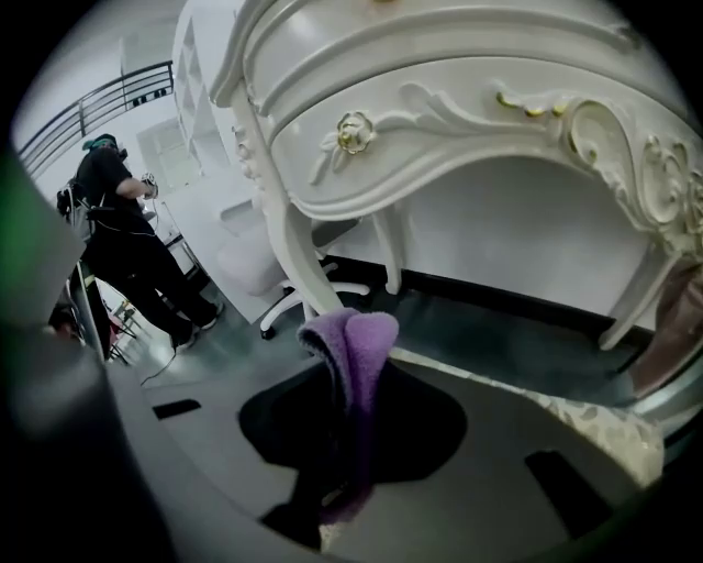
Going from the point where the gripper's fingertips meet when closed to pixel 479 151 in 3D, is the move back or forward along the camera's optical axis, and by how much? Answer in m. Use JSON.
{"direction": "back", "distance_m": 0.041}

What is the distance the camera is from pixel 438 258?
1.901ft

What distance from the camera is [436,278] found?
2.055 feet

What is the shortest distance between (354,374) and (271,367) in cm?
69.4

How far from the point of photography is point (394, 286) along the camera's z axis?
27.70 inches

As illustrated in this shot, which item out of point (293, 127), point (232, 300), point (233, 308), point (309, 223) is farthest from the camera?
point (233, 308)

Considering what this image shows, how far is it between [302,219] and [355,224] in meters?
0.351

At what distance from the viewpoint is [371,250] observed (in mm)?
758

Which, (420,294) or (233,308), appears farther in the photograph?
(233,308)

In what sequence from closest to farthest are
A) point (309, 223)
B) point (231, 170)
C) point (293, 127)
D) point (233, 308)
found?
point (293, 127), point (309, 223), point (231, 170), point (233, 308)

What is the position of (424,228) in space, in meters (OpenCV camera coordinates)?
(0.242, -0.172, 0.544)

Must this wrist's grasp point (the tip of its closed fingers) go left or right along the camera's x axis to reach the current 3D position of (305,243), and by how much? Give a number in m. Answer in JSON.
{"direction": "left", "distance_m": 0.083}

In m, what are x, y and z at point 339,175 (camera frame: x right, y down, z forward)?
(-0.012, -0.078, 0.114)

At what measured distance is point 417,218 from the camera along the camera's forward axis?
0.537m

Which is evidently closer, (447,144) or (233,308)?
(447,144)

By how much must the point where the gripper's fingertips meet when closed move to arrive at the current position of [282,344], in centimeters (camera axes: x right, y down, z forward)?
(-31.6, 24.7, 56.5)

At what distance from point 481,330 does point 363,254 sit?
0.606 m

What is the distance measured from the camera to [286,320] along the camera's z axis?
0.771m

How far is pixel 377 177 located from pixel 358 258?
2.443 feet

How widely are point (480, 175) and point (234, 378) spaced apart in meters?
1.199

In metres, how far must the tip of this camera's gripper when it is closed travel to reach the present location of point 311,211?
0.136

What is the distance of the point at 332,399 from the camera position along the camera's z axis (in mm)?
92

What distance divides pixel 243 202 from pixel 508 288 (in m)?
1.145

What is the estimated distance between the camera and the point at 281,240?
0.259m

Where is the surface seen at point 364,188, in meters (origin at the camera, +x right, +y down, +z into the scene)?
(0.006, -0.066, 0.114)

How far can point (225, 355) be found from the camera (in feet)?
2.309
